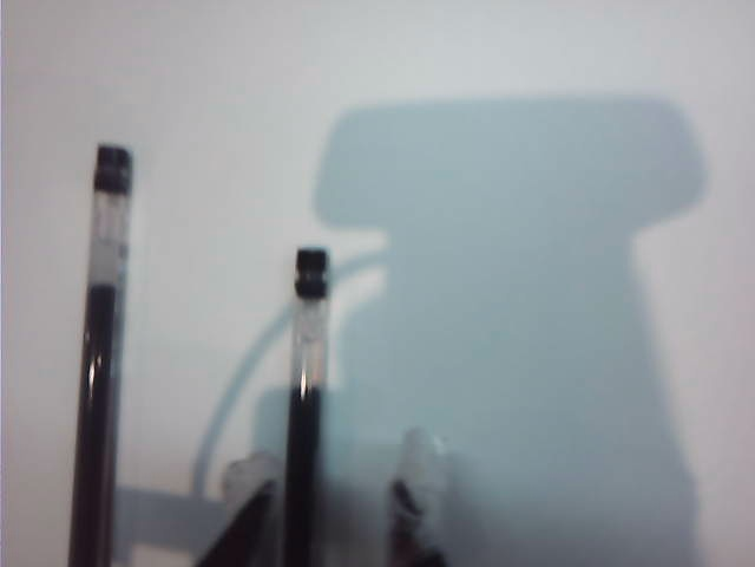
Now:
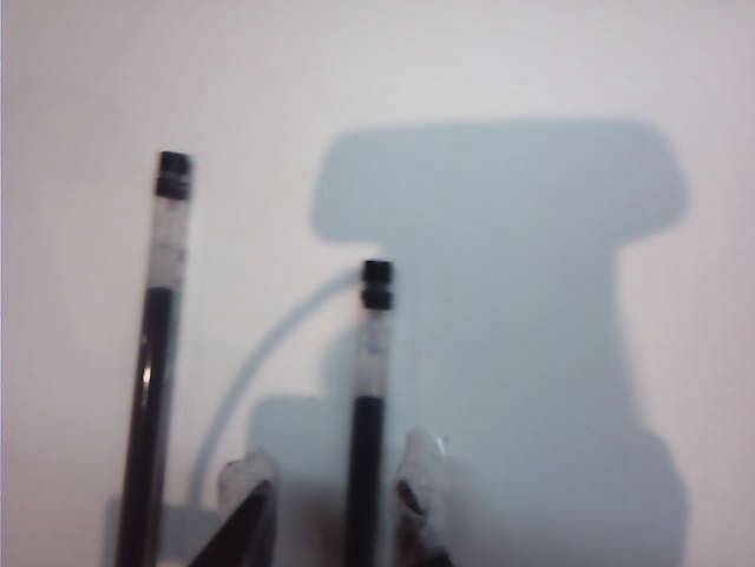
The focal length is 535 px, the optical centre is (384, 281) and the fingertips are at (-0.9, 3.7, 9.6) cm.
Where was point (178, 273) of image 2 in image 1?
[120, 269]
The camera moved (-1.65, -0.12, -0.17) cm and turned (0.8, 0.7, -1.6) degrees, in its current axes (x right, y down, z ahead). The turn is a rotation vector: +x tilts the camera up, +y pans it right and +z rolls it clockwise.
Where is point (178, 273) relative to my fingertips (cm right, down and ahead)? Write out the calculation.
Match in image 1: (120, 269)
Lens distortion: small
Corrected for the turn = (120, 269) rotated by (-0.8, -0.7, 1.6) degrees = (112, 269)
Parallax in x = 112 - 178 = -66 px
Pixels from centre = 112 - 384 = -272 px
Depth = (focal length * move right - pixels from centre * move ahead) / parallax = (535 * (-1.65) - (-272) * (-0.17)) / (-66) = (-882.75 - 46.24) / (-66) = -928.99 / (-66) = 14.1 cm
Right of the camera = (x - centre x) * depth / focal length = (178 - 384) * 14.1 / 535 = -5.4 cm
Down from the camera = (y - centre y) * depth / focal length = (273 - 281) * 14.1 / 535 = -0.2 cm
From the fingertips = (right, down, depth) - fingertips = (-5.4, -0.2, 14.1) - (-0.9, 3.7, 9.6) = (-4.5, -3.9, 4.5) cm
Is that point where the fingertips would close? no
